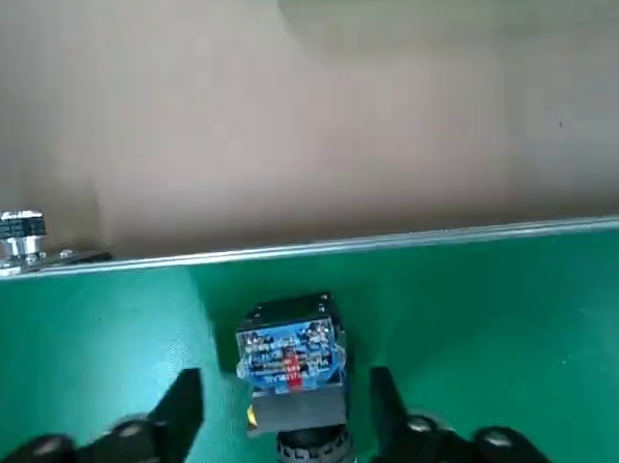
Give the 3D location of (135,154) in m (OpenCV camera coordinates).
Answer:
(-0.101, -0.045, 0.232)

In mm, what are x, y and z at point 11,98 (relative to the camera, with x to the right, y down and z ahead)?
(-174, -78, 235)

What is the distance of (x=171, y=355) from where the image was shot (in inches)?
6.77

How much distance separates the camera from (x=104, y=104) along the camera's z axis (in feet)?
0.758

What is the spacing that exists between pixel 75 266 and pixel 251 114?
0.118m

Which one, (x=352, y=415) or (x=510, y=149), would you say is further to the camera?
(x=510, y=149)

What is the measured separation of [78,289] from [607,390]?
22.7 centimetres

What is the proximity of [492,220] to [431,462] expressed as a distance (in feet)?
0.545

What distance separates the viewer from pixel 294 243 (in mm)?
231

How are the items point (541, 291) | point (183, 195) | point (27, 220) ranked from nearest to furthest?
point (541, 291), point (27, 220), point (183, 195)

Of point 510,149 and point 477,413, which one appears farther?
point 510,149

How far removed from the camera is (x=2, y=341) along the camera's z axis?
17.5 centimetres

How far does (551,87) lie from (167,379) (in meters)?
0.241

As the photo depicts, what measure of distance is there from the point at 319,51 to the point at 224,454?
207 millimetres

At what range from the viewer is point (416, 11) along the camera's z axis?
213 millimetres

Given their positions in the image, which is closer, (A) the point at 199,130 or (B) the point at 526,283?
(B) the point at 526,283

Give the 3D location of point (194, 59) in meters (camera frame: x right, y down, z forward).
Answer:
(-0.064, -0.096, 0.224)

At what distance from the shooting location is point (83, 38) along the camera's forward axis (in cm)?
22.8

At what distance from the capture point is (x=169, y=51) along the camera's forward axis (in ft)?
0.738

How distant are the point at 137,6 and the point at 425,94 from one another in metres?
0.167

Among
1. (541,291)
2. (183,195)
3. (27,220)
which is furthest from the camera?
(183,195)

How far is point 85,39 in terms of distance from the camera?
0.748 feet

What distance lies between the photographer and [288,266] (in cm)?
16.6
